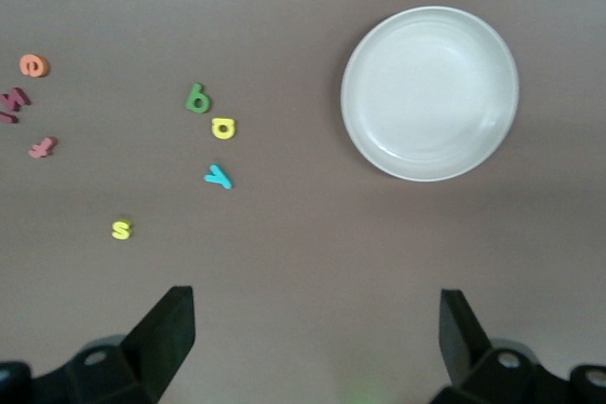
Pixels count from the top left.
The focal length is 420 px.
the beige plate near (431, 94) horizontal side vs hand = Right
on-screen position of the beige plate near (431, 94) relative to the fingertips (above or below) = Above
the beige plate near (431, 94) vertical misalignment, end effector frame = Up: 8.2 cm
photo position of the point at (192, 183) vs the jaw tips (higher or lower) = Higher
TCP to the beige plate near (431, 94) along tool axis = 33.9 cm
